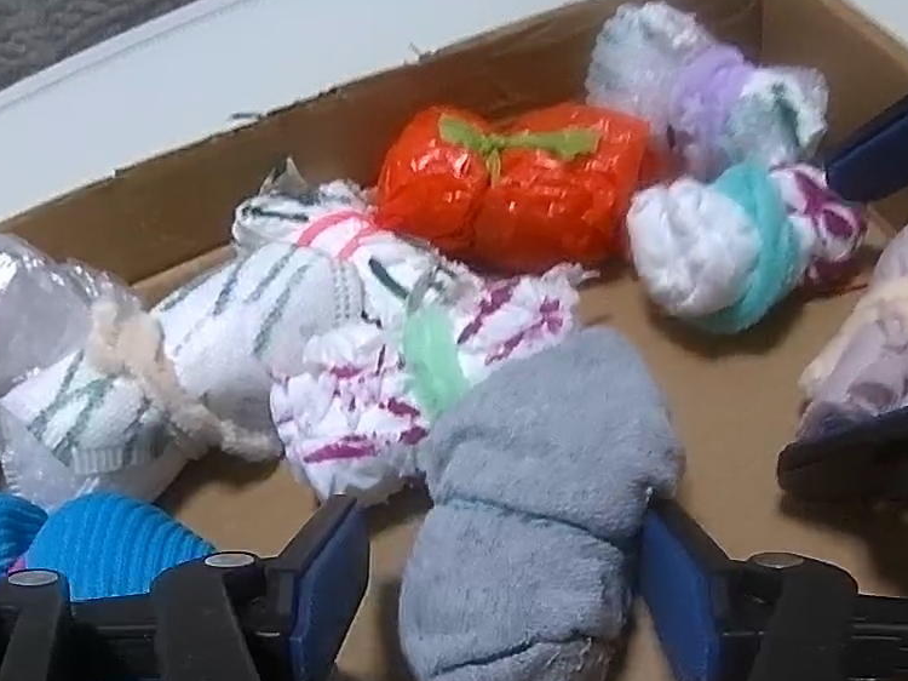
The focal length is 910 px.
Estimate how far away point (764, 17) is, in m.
0.239
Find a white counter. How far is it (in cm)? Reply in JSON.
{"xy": [150, 62], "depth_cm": 34.3}
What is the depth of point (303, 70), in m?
0.318
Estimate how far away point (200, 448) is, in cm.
19.7
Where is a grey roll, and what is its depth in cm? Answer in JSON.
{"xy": [538, 534], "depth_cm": 14.7}
